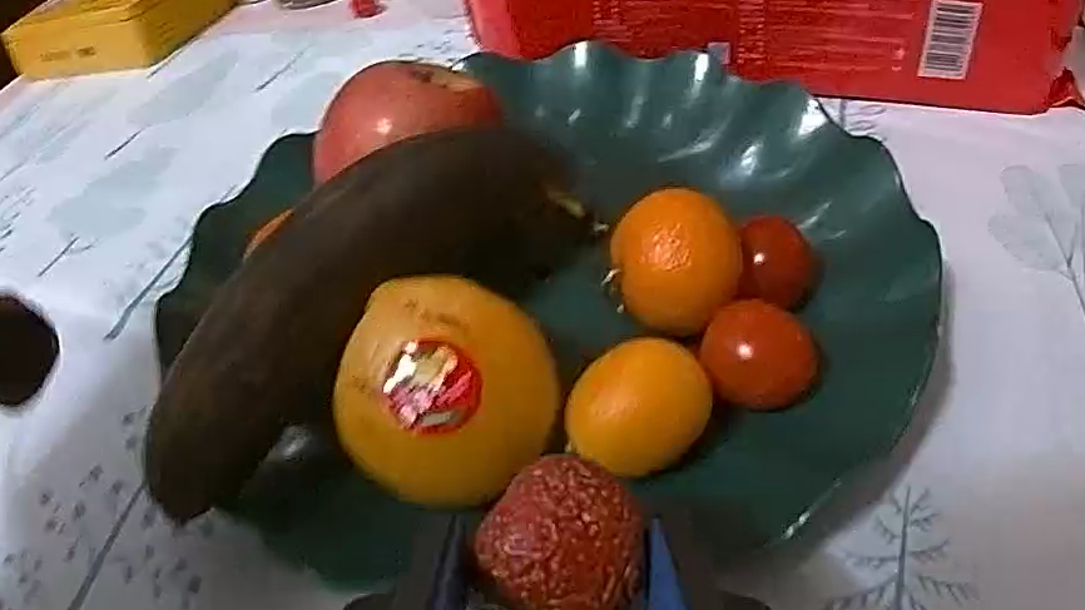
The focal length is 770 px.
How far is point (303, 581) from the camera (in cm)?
18.3
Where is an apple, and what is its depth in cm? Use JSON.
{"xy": [402, 105], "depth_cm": 22.6}
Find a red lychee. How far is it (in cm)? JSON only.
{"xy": [553, 575], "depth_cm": 11.0}
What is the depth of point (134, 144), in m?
0.367
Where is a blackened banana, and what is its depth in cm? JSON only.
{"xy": [352, 274], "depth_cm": 17.8}
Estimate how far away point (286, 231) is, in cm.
17.9
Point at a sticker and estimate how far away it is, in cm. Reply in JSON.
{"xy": [446, 393], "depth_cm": 15.8}
